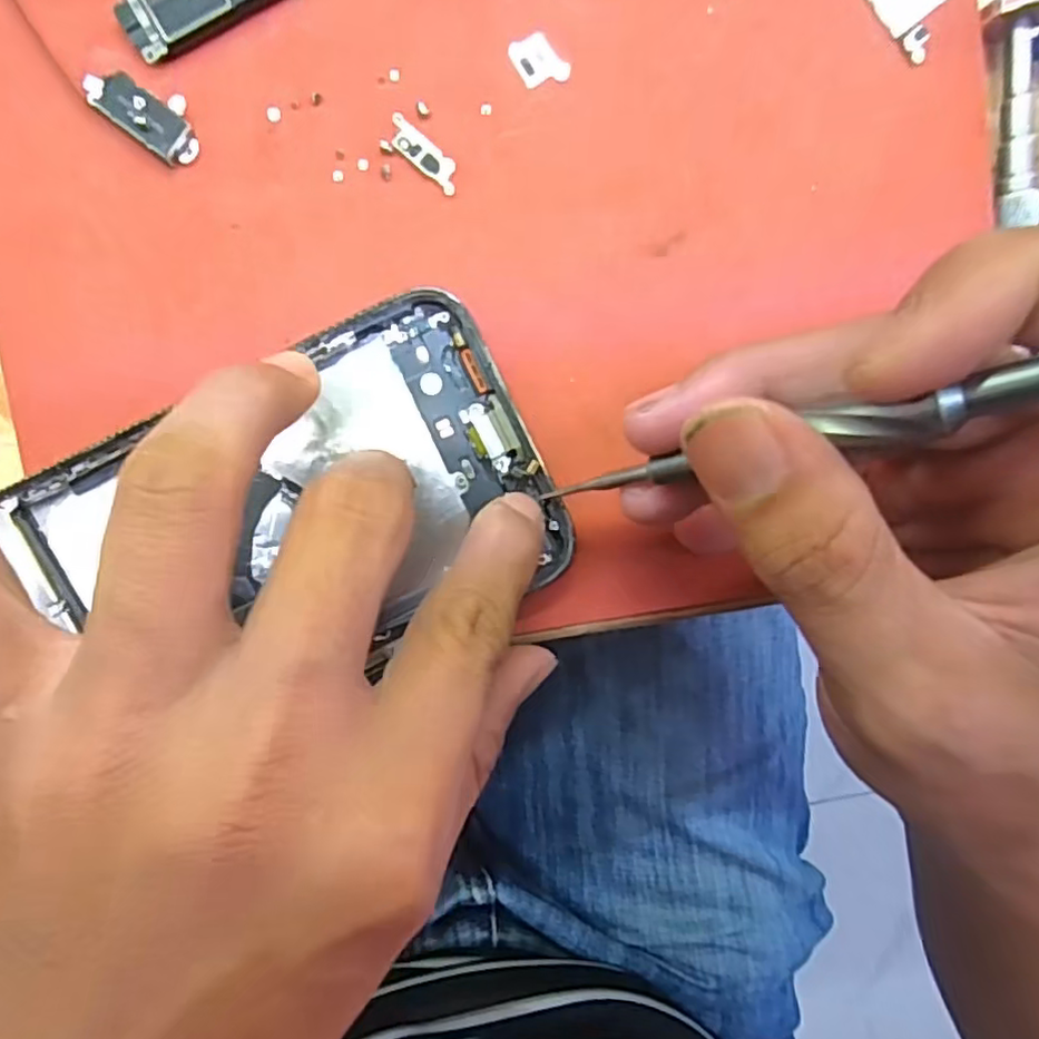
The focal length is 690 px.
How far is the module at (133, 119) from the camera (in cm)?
15.8
